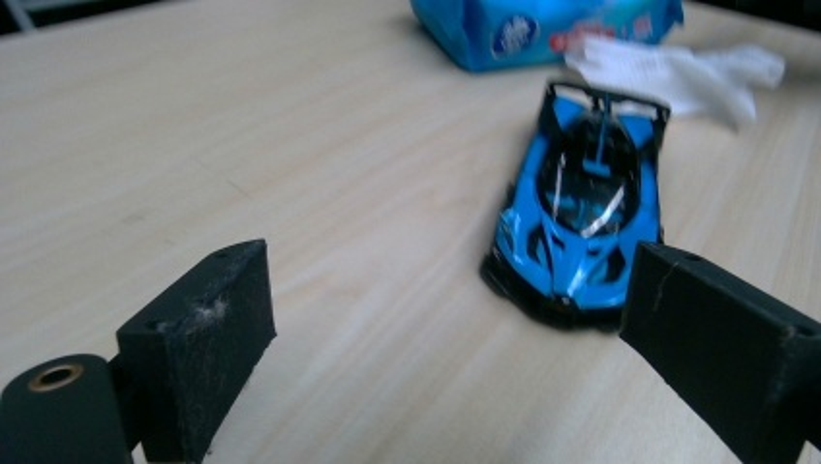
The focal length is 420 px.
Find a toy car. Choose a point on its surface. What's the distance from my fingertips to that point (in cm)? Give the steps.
Where the fingertips would meet: pixel (446, 259), depth ≈ 11.4 cm
Toy car: pixel (579, 213), depth ≈ 17.7 cm
Forward = object depth - fingertip depth = 17.7 - 11.4 = 6.3 cm
Right of the fingertips ≈ 6.2 cm
Down from the fingertips ≈ -1.5 cm
Distance = √(forward² + right² + down²) = √(6.3² + 6.2² + (-1.5)²) = 9.0 cm
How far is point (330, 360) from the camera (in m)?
0.152
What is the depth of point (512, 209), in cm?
17.7
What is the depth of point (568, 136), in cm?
20.6
